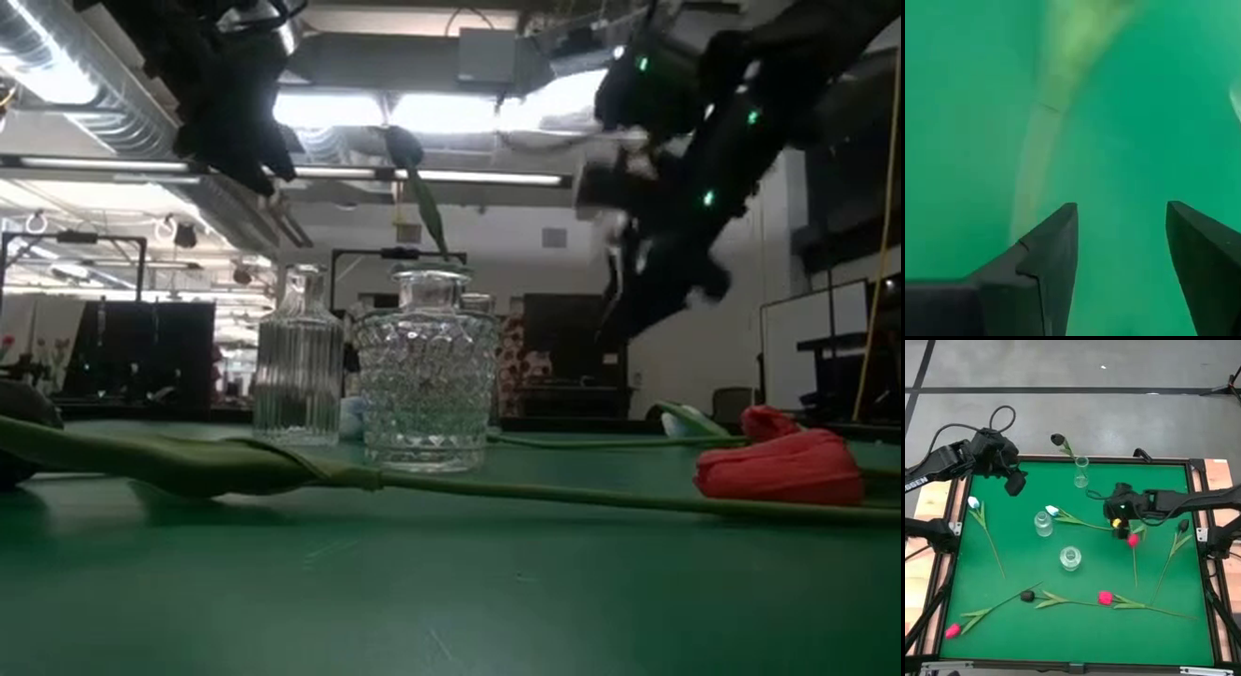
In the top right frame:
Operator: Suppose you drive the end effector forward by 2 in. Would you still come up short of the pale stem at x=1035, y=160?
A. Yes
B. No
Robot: A. Yes
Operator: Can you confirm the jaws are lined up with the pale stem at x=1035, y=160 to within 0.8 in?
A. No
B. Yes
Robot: A. No
